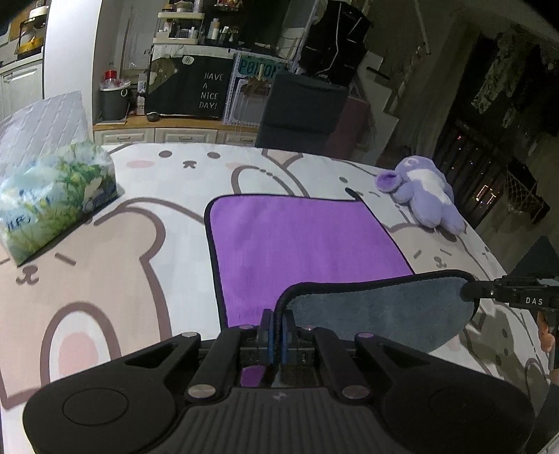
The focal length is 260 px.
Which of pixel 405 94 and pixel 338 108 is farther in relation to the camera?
pixel 405 94

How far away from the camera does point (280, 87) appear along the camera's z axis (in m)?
0.92

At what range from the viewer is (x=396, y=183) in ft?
1.73

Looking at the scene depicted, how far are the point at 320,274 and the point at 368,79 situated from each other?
2.16m

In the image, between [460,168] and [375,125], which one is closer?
[375,125]

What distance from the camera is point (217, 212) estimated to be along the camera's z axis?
333 millimetres

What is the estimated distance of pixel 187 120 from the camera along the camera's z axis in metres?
1.72

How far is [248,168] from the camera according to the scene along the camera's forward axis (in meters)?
0.44

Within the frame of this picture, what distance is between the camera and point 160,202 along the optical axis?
32.1cm

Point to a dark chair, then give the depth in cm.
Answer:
(300,108), 102.7 cm

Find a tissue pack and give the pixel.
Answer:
(52, 206)

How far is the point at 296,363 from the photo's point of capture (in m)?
0.10

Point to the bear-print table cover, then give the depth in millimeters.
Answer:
[105, 265], 234 millimeters

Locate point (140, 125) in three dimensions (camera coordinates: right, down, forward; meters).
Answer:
(-1.016, -0.954, 1.547)

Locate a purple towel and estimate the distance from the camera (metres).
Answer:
(296, 241), 0.334 metres

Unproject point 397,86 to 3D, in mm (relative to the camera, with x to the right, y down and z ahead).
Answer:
(1074, -1529, 1816)

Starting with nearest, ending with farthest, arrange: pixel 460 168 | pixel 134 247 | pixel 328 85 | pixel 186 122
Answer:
pixel 134 247, pixel 328 85, pixel 186 122, pixel 460 168

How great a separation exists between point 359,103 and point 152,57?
60.99 inches

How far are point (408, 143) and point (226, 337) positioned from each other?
3.45 metres

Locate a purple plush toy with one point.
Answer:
[422,192]

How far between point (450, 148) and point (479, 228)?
1006mm

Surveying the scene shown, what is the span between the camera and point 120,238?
26.4 cm
